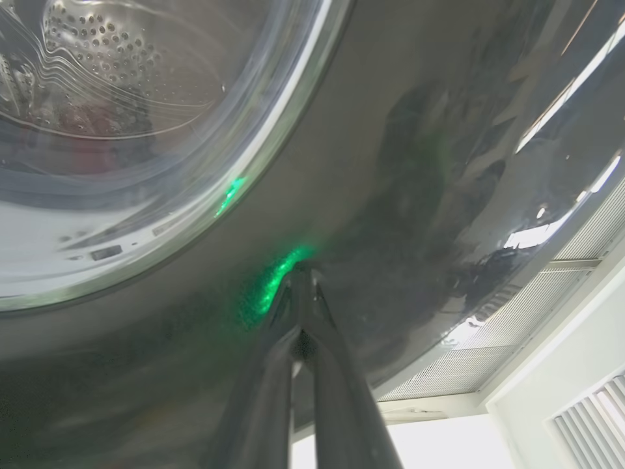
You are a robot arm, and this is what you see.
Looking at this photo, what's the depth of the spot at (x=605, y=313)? 182.9 centimetres from the camera.
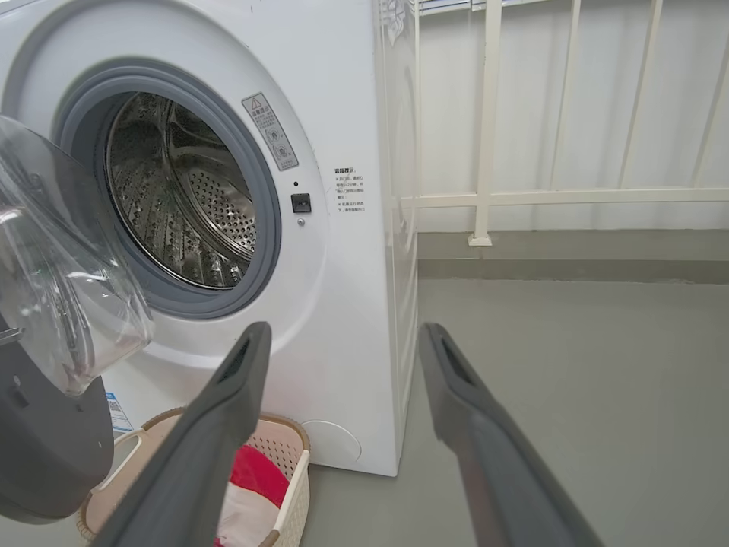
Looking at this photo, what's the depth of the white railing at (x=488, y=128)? 123.6 centimetres from the camera.
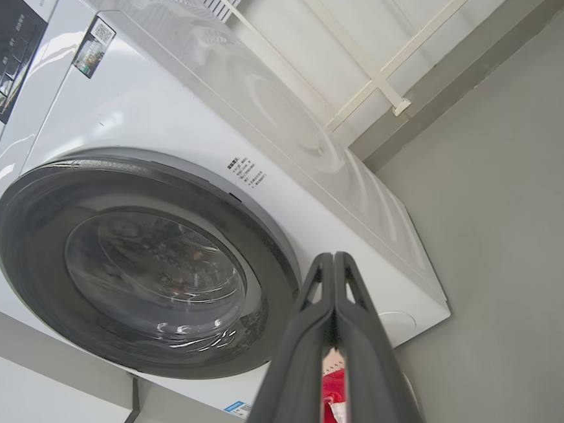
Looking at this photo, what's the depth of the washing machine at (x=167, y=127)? 44.0 centimetres from the camera.
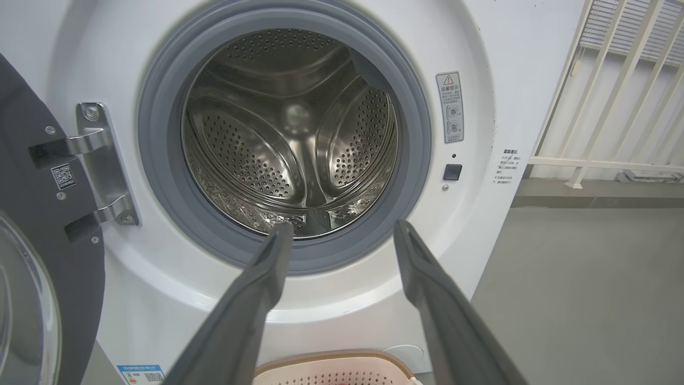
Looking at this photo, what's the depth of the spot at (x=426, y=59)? 28.4 centimetres from the camera.
